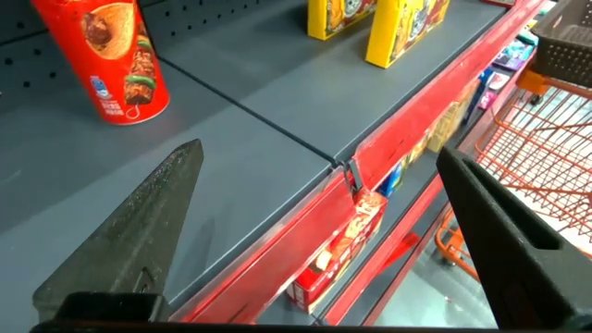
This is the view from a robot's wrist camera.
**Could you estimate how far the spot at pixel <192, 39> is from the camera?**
about 38.5 cm

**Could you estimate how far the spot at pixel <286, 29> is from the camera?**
about 40.9 cm

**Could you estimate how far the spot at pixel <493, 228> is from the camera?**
about 8.9 cm

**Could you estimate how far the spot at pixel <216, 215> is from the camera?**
about 22.0 cm

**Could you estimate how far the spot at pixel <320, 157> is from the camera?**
about 25.6 cm

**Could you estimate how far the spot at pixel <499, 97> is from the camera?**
about 86.7 cm

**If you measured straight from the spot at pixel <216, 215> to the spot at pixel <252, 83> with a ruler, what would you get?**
about 16.6 cm

